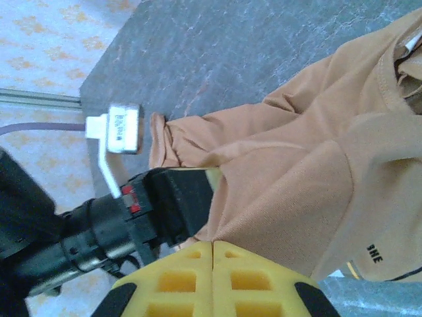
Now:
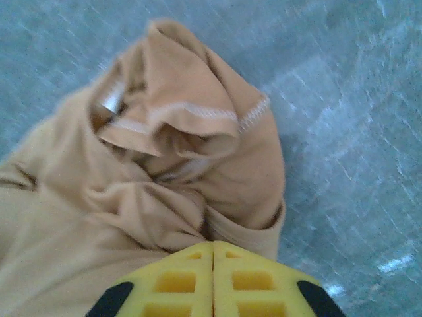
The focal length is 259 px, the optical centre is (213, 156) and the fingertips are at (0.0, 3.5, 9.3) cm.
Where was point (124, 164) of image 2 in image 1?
[401, 99]
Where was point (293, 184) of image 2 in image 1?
out of view
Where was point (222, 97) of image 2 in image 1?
out of view
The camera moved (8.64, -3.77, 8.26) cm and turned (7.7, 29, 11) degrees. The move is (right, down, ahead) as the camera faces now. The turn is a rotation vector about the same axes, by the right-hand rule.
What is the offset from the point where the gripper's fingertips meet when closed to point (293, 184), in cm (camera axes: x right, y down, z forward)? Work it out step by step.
In image 1: out of view, so can't triangulate
Depth ≈ 17.1 cm
Right of the camera = (x - centre x) · depth / focal length = (293 - 213) · 17.1 / 259 = 5.3 cm
Down from the camera = (y - centre y) · depth / focal length = (184 - 156) · 17.1 / 259 = 1.8 cm
Offset = (right, down, depth) - fingertips = (5.3, 1.8, 17.1) - (0.0, 3.5, 9.3) = (5.3, -1.7, 7.8) cm
Between the fingers? no
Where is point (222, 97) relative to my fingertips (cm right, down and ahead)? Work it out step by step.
In image 1: out of view, so can't triangulate
Depth ≈ 14.0 cm
Right of the camera = (x - centre x) · depth / focal length = (222 - 213) · 14.0 / 259 = 0.5 cm
Down from the camera = (y - centre y) · depth / focal length = (97 - 156) · 14.0 / 259 = -3.2 cm
Offset = (right, down, depth) - fingertips = (0.5, -3.2, 14.0) - (0.0, 3.5, 9.3) = (0.5, -6.7, 4.7) cm
Between the fingers? no
